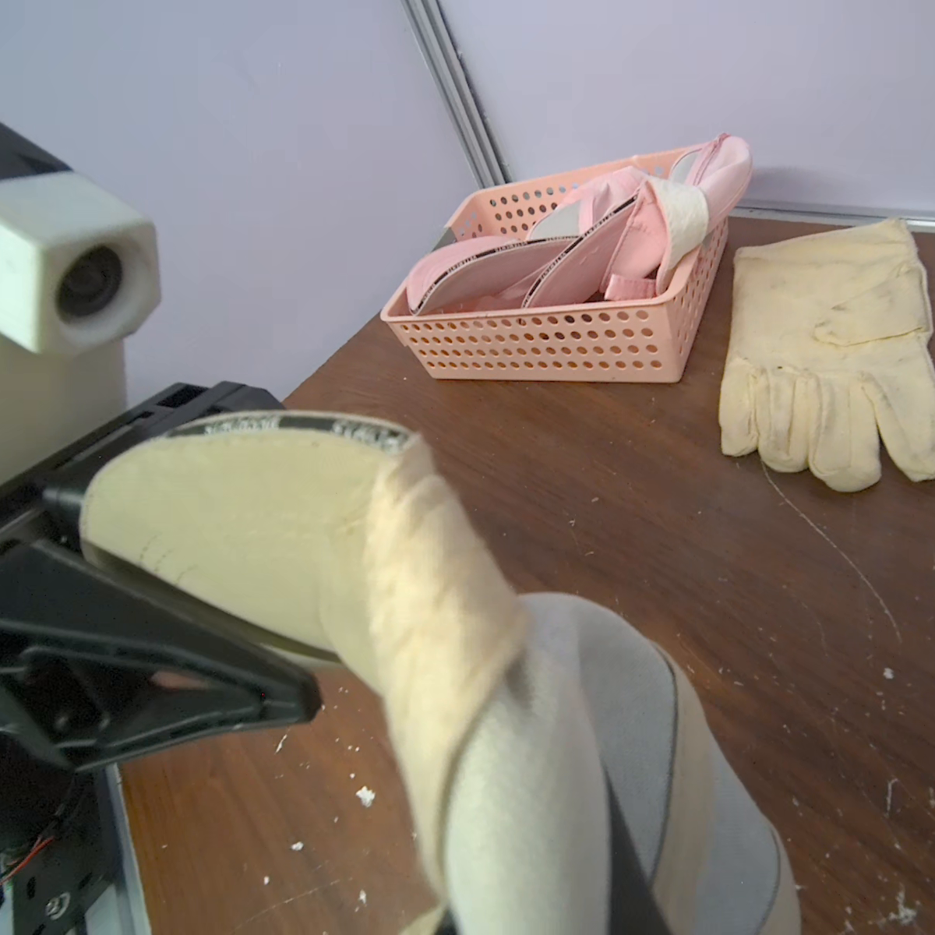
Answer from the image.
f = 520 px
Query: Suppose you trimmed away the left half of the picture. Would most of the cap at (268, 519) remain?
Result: no
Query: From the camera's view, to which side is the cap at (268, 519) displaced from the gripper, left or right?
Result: left
